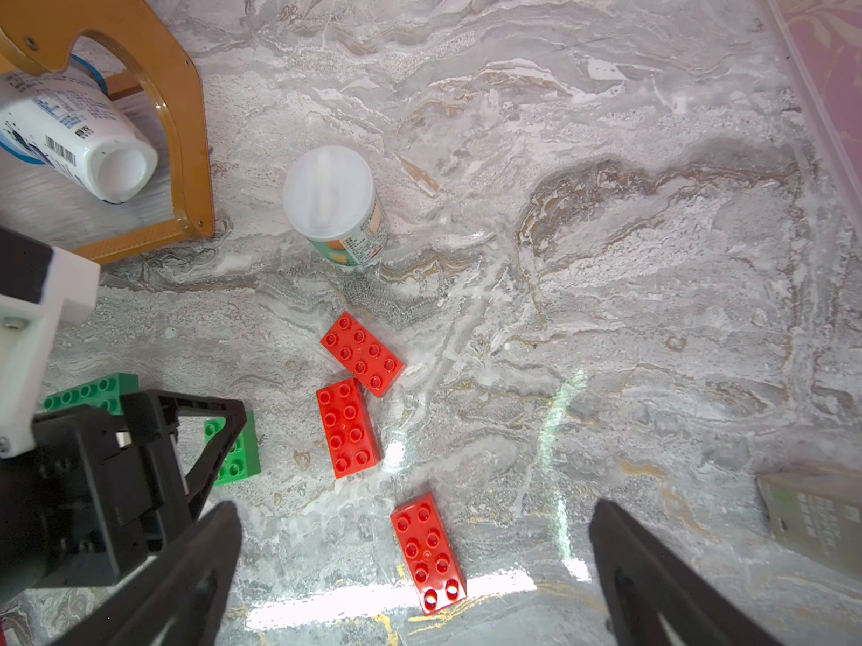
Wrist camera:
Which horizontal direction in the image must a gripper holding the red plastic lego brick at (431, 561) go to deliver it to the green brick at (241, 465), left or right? left
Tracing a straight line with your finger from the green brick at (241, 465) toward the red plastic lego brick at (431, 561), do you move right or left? right
